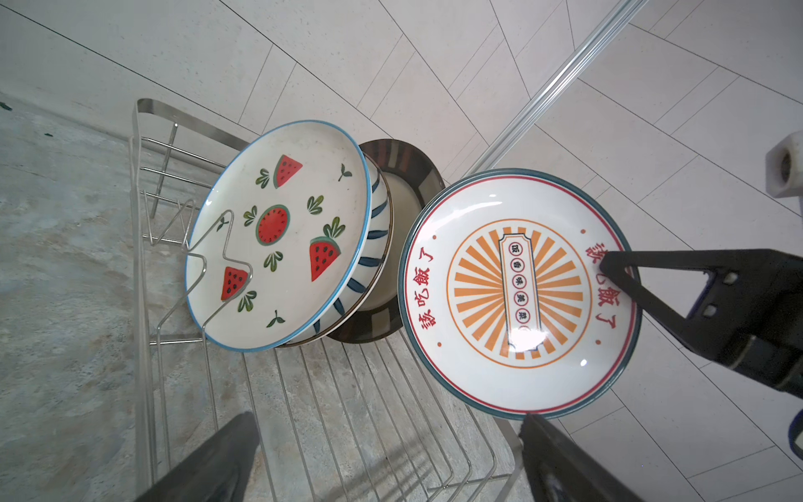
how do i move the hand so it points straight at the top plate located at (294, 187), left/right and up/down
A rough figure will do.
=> 87 mm to the left, then 32 mm up
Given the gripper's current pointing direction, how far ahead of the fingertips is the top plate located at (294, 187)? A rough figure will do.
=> 212 mm
